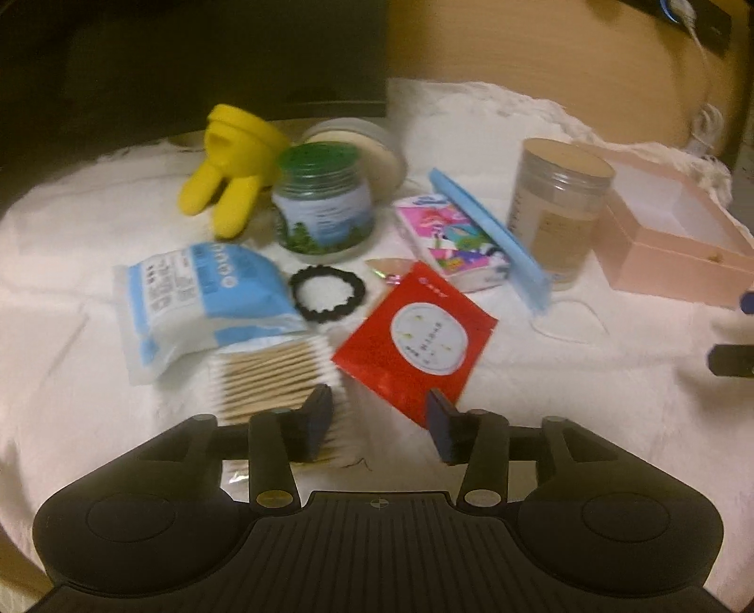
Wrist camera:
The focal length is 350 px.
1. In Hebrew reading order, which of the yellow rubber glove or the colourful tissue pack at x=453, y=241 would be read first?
the colourful tissue pack
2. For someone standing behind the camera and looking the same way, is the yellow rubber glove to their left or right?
left
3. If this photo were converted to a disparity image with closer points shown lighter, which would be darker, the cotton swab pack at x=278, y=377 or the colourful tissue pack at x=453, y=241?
the colourful tissue pack
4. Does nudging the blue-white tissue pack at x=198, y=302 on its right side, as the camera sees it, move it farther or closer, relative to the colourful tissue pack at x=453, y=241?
farther
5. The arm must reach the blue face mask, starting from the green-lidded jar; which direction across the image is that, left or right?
right
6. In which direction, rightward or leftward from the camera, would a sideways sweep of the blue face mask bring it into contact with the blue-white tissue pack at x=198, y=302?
leftward
